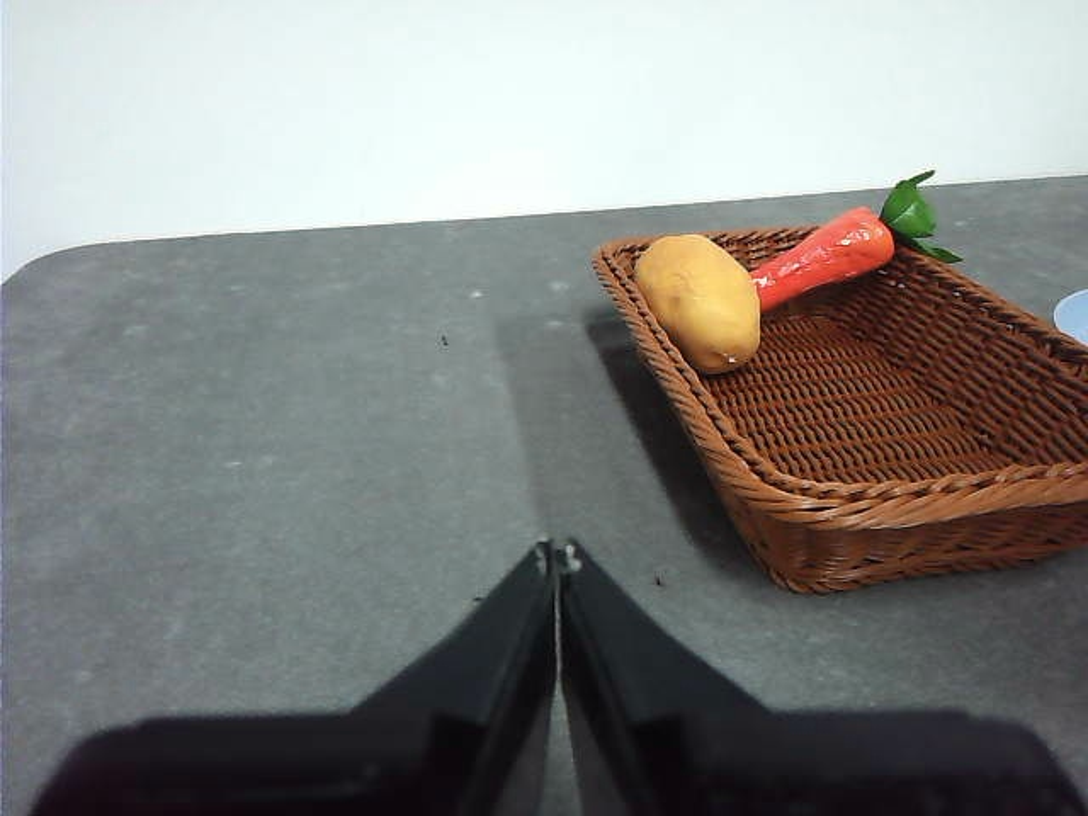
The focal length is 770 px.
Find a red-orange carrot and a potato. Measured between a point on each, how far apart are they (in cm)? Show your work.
Red-orange carrot: at (852, 245), depth: about 46.1 cm
Potato: at (701, 296), depth: about 40.5 cm
Offset in the image plane: about 10.7 cm
Depth offset = 46.1 - 40.5 = 5.6 cm
Total distance = sqrt(offset in the image plane^2 + depth offset^2) = sqrt(10.7^2 + 5.6^2) = 12.1 cm
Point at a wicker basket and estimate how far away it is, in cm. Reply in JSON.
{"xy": [901, 432], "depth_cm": 38.6}
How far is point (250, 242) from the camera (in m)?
0.69
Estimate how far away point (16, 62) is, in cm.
60.8
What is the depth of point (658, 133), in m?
0.75
